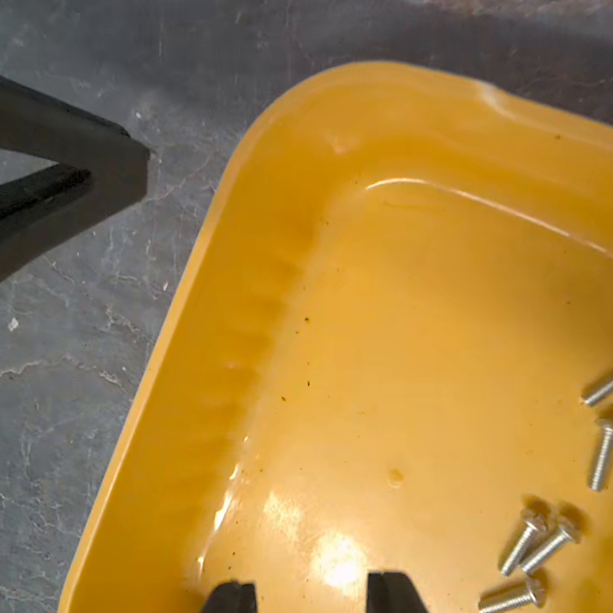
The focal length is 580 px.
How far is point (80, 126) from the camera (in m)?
0.15
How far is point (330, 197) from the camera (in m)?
0.24
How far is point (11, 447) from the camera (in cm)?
32.3
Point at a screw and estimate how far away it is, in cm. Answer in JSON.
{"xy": [508, 598], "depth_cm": 20.8}
